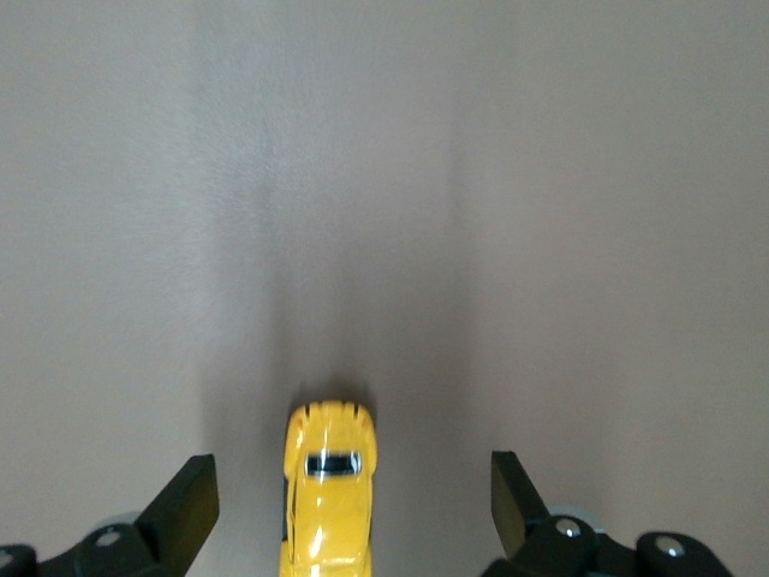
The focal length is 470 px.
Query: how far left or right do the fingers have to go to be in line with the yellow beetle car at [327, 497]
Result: 0.6 inches left
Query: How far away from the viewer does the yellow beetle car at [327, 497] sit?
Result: 7.8 inches
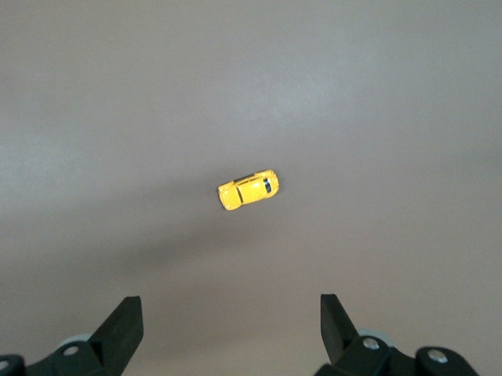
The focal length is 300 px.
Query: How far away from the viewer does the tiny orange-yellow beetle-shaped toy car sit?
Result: 20.8 inches
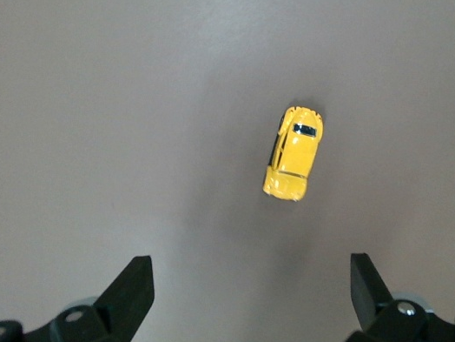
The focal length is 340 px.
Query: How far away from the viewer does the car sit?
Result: 14.5 inches
